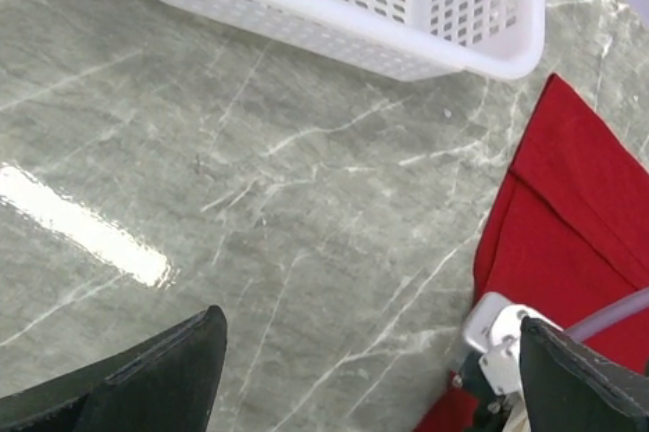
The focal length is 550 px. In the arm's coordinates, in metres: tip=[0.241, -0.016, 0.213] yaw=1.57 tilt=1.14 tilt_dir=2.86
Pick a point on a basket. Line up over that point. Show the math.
Basket: pixel (405, 2)
Spot straight below the gripper: (204, 342)
Gap right in the image ~ 0.128 m
Gap up in the image ~ 0.267 m
Image right, in the arm's axes = (cos(yaw), sin(yaw)) = (cos(1.57), sin(1.57)) = (0.001, 1.000)
Image up, in the arm's axes = (-sin(yaw), cos(yaw)) = (-1.000, 0.001)
Move = gap right * image right + gap up * image up = 0.128 * (0.001, 1.000) + 0.267 * (-1.000, 0.001) = (-0.267, 0.128) m
Goal = tip + move = (0.241, -0.016) + (-0.267, 0.128) = (-0.026, 0.112) m
Distance to move = sqrt((-0.267)**2 + 0.128**2) = 0.296 m
Already lined up (within 0.02 m)? 0.296 >= 0.02, so no
